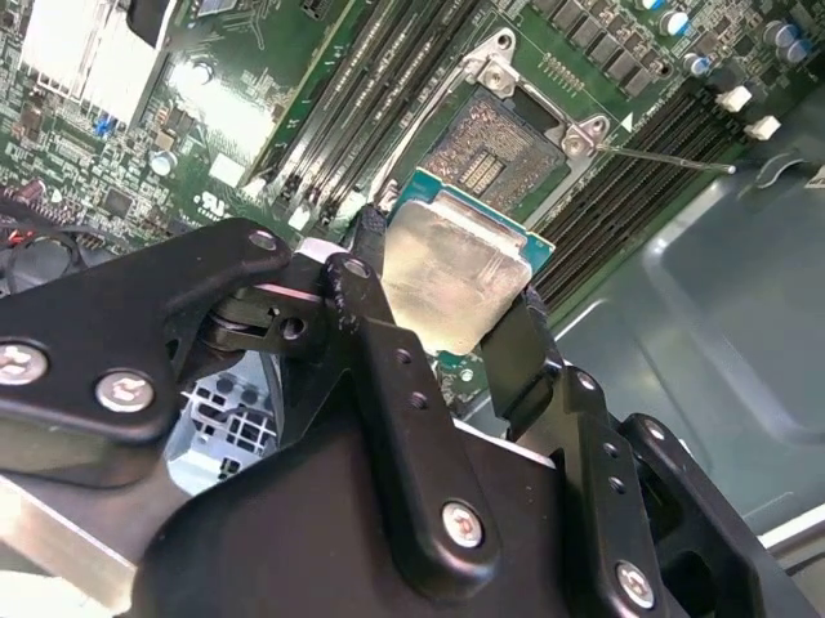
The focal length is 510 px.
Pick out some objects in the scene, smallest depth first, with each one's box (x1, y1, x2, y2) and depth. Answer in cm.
green computer motherboard: [0, 0, 825, 300]; 19.6 cm
black memory slot: [534, 82, 741, 306]; 23.9 cm

